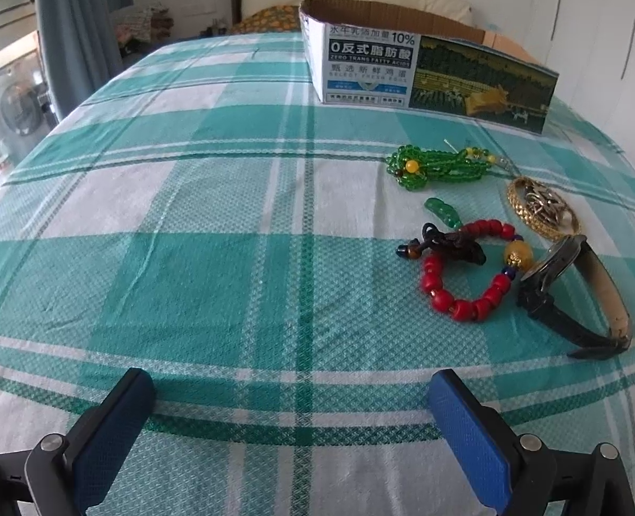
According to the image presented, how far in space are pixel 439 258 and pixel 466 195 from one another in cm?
7.7

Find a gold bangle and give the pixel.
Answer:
[538, 205]

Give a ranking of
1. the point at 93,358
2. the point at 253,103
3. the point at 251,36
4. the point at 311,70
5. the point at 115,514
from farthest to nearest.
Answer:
1. the point at 251,36
2. the point at 311,70
3. the point at 253,103
4. the point at 93,358
5. the point at 115,514

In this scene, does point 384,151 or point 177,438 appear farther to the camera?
point 384,151

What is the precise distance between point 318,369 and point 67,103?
72.36 inches

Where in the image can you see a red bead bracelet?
(468,296)

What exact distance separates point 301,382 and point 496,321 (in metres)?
0.09

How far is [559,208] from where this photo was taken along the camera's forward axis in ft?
0.60

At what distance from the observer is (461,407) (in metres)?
0.08

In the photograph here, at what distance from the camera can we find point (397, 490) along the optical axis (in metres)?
0.09

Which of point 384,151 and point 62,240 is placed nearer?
point 62,240

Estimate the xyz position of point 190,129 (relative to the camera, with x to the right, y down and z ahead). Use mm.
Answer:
(-102, -107, 238)

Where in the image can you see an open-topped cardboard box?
(426,69)

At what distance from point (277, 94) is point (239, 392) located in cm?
28.5

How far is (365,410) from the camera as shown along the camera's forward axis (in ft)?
0.34

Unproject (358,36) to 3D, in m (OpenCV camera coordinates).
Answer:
(0.039, -0.192, 0.234)

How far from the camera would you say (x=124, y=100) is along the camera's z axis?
0.999 feet

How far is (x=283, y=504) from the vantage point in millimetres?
80

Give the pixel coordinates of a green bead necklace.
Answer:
(442, 165)

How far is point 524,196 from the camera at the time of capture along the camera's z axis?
0.665ft

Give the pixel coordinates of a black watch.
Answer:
(557,291)

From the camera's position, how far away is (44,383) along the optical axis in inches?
3.68
